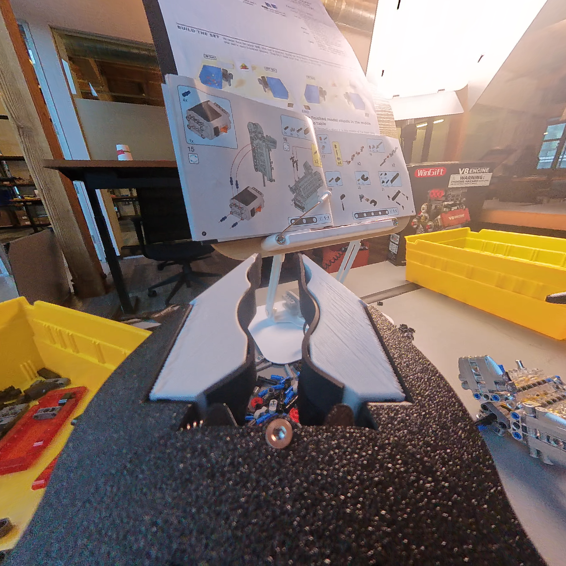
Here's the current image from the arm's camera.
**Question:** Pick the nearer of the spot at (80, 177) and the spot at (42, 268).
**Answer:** Of the spot at (80, 177) and the spot at (42, 268), the camera is closer to the spot at (80, 177).

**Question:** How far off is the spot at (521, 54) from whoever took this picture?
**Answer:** The distance from the camera to the spot at (521, 54) is 1.9 metres.

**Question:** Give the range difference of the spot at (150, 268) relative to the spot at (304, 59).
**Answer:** The distance from the camera to the spot at (150, 268) exceeds that to the spot at (304, 59) by 2.5 metres.

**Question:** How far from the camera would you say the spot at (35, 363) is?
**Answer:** From the viewpoint of this photo, the spot at (35, 363) is 0.3 metres away.

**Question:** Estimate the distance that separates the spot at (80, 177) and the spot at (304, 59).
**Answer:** The distance of the spot at (80, 177) from the spot at (304, 59) is about 1.6 metres.

